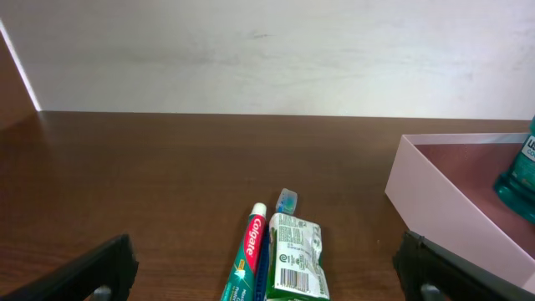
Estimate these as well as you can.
In the left-right direction, the blue Listerine bottle at (515, 183) is displaced from the claw by 32.1 cm to the right.
In the left-right direction, the box at (448, 166) is displaced from the claw by 24.6 cm to the right.
The fingertips would come level with the blue Listerine bottle at (515, 183) after a forward move of 22.5 cm.
Moving straight along its axis, the tool tip reaches the level of the box at (448, 166) after 25.1 cm.
